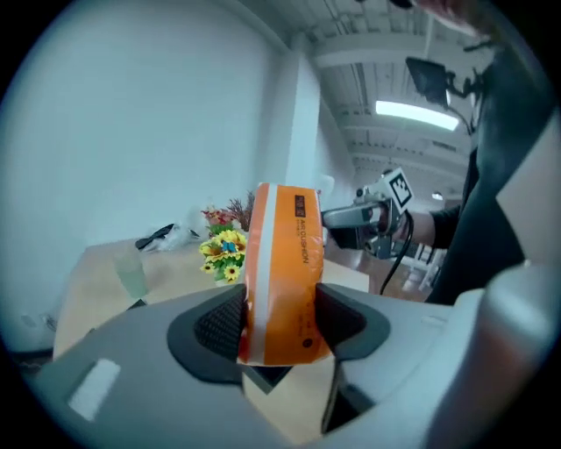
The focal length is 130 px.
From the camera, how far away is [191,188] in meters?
0.721

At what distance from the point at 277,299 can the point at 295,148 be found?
3.695 ft

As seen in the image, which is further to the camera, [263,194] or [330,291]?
[263,194]

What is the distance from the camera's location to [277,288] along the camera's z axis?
8.5cm

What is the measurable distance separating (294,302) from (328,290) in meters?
0.024

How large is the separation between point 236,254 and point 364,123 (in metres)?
2.866

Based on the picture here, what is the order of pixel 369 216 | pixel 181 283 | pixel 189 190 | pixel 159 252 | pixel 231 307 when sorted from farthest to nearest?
pixel 189 190, pixel 159 252, pixel 181 283, pixel 369 216, pixel 231 307

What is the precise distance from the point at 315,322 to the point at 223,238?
32.2 centimetres

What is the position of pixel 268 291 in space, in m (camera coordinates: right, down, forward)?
(-0.008, 0.047, 0.084)

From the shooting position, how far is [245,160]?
984mm

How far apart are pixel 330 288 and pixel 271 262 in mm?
44

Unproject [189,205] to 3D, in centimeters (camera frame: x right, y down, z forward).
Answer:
(-57.5, -10.7, 74.1)

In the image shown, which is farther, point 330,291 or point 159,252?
point 159,252

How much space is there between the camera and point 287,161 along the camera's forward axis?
3.206 feet

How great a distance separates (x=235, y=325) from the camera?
0.218 feet

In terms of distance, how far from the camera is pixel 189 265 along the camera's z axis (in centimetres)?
44.9

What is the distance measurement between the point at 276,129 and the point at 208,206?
2.722 ft

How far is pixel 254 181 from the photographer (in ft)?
3.658

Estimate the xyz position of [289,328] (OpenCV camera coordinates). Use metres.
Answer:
(0.006, 0.070, 0.073)

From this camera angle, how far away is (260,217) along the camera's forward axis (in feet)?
0.348

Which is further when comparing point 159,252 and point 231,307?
point 159,252

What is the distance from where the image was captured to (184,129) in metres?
0.563

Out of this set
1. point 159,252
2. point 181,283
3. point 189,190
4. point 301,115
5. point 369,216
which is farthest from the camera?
point 301,115
